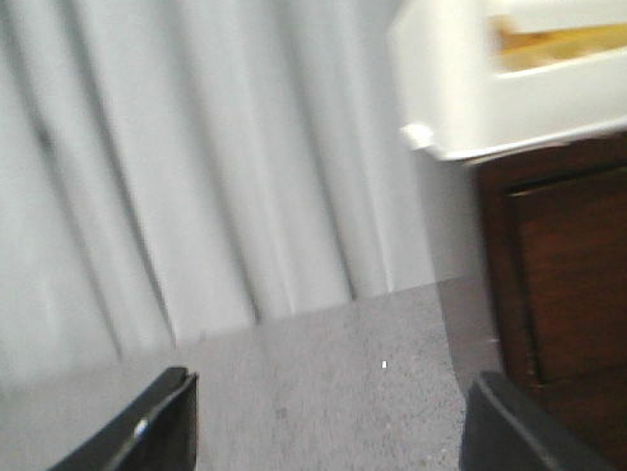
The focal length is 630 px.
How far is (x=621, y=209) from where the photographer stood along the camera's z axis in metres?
0.233

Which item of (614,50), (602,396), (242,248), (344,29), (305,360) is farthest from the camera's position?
(242,248)

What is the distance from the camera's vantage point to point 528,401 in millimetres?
98

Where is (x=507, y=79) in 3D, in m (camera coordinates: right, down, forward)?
(0.071, -0.057, 0.229)

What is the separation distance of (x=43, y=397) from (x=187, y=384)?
76.2cm

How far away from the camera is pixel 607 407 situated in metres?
0.249

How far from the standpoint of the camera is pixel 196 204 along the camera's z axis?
773mm

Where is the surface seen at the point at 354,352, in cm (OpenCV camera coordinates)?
(4.2, 12.0, 64.1)

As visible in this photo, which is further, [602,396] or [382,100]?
[382,100]

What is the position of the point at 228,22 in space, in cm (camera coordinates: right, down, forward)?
(-9.5, -24.0, 71.4)

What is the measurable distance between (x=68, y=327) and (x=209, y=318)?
0.185m

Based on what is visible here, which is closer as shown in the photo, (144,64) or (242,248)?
(144,64)

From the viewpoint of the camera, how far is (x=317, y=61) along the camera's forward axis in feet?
2.371

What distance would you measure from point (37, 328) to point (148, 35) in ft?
1.317

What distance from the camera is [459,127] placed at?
9.50 inches

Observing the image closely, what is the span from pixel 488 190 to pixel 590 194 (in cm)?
3.9

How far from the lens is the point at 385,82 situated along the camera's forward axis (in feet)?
2.375

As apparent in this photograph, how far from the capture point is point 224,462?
504 millimetres

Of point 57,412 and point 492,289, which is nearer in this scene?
point 492,289

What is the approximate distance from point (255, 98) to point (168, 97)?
10.0 cm

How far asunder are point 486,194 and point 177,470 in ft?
0.545

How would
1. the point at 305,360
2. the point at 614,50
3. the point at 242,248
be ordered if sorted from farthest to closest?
the point at 242,248
the point at 305,360
the point at 614,50

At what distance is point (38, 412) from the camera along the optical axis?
73.0 centimetres
